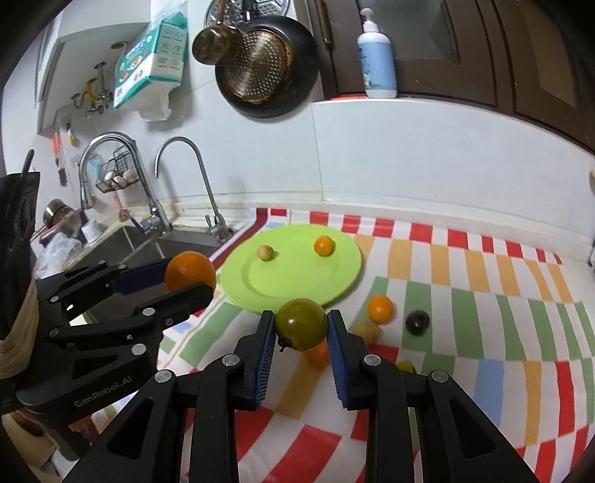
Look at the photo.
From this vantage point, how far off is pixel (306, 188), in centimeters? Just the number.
46.7
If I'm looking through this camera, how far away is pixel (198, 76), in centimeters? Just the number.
37.4
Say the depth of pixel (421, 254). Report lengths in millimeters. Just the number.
345
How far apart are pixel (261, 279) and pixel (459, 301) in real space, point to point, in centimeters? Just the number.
29.1
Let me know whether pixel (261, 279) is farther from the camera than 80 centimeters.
No.
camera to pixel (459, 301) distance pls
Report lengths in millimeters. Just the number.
251
